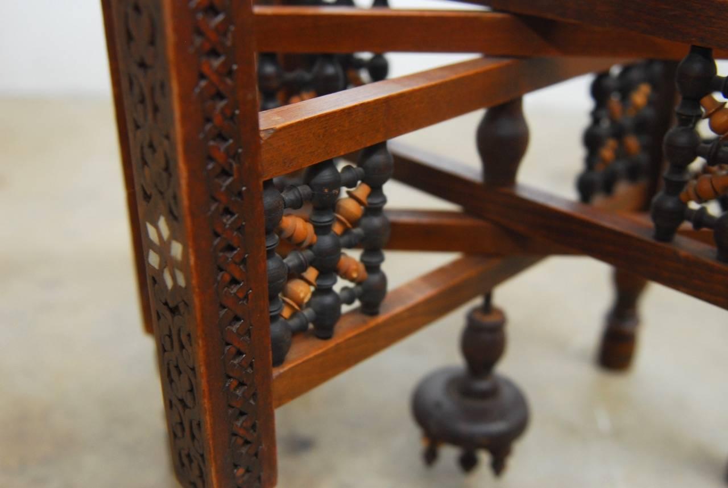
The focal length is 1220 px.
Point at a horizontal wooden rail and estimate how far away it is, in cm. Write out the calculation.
Position in the image: (400, 107)
Opposite edges: (263, 145), (618, 60)
Span in pixels = sqrt((618 - 263)^2 + (145 - 60)^2) = 365 px
Actual span ≈ 23.0 cm
Depth = focal length * actual span / span in pixels = 1220 * 23.0 / 365 = 76.9 cm
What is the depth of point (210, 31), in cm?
64.2
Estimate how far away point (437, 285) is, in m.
0.91
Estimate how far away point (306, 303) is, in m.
0.82
